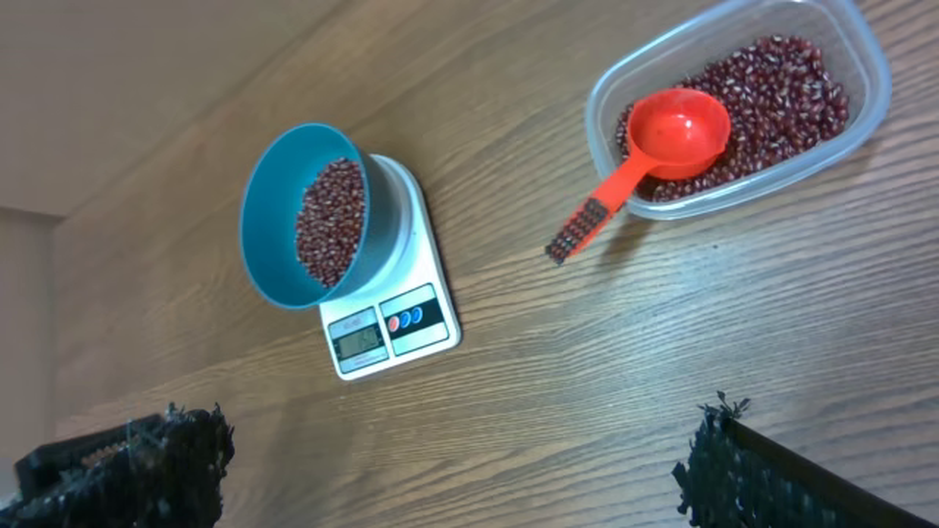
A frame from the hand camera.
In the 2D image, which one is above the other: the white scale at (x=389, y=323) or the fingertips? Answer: The white scale at (x=389, y=323) appears above the fingertips in the 2D image.
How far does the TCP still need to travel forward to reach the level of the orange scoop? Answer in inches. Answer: The orange scoop is 11.0 in ahead.
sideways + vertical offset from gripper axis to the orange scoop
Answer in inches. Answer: Translate 5.9 in to the right and 0.9 in up.
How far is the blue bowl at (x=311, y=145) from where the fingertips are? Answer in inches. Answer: 16.5 in away.
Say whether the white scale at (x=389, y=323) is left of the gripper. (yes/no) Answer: yes
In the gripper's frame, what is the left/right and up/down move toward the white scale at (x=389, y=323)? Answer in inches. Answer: Aligning the claw with the white scale at (x=389, y=323) in the gripper's own frame takes 3.0 in to the left and 7.0 in down.
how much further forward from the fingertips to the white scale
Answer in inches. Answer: Approximately 12.9 in.
